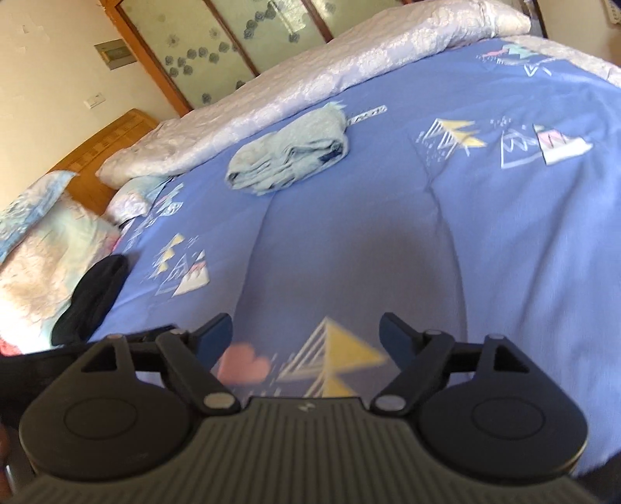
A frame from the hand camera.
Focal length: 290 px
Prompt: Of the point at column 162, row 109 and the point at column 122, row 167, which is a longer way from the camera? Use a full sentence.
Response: Between the point at column 162, row 109 and the point at column 122, row 167, the greater distance from the camera belongs to the point at column 162, row 109.

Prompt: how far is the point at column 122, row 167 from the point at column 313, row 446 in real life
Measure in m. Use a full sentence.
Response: A string stretched from the point at column 313, row 446 to the point at column 122, row 167 would measure 1.19 m.

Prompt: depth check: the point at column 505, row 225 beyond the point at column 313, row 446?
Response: yes

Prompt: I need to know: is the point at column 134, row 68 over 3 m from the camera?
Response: no

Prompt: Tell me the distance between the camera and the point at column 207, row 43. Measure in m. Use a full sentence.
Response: The distance between the lens and the point at column 207, row 43 is 1.53 m.

